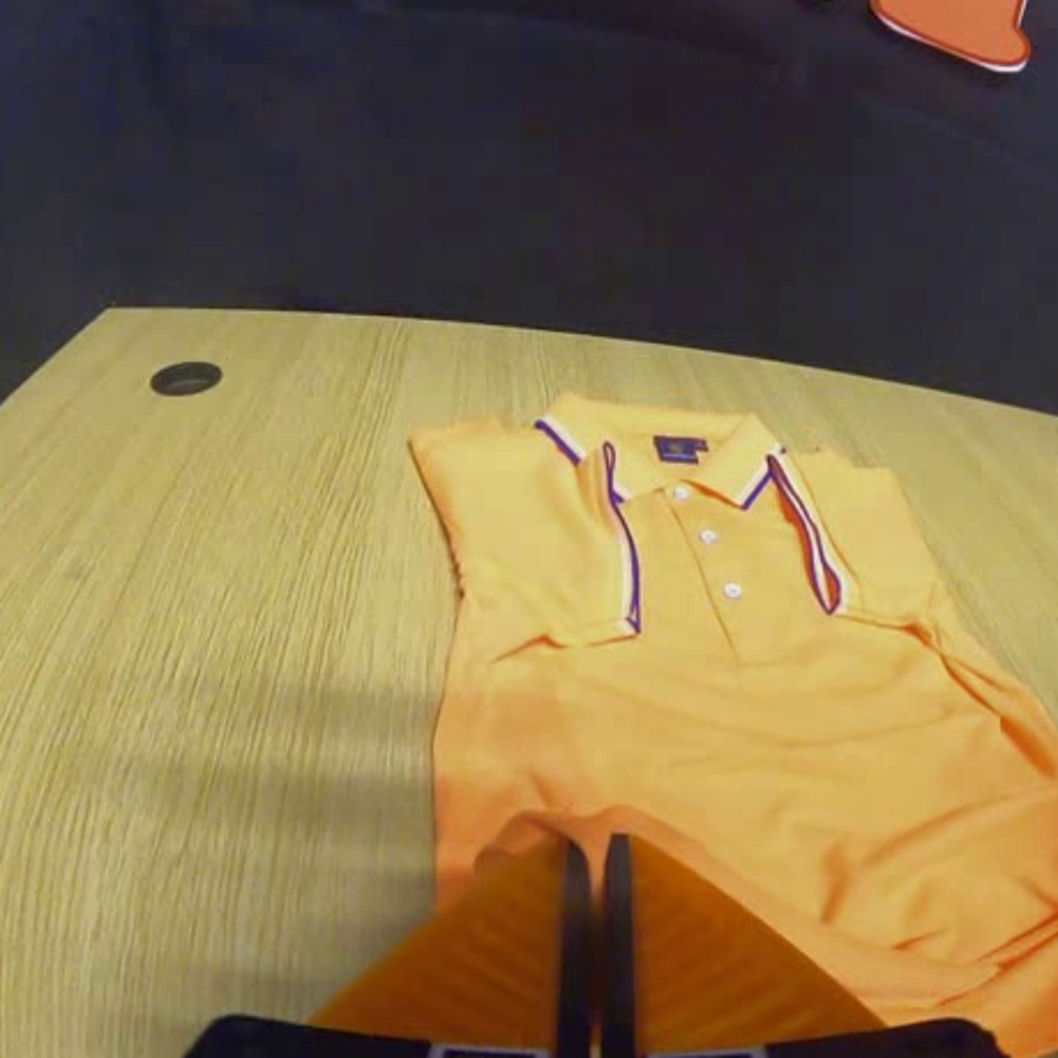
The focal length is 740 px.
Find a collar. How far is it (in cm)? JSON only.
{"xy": [588, 425], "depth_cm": 51.5}
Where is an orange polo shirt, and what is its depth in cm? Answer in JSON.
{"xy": [722, 694], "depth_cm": 34.2}
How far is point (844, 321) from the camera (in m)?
0.667
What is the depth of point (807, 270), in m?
0.620
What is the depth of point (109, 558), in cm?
34.4
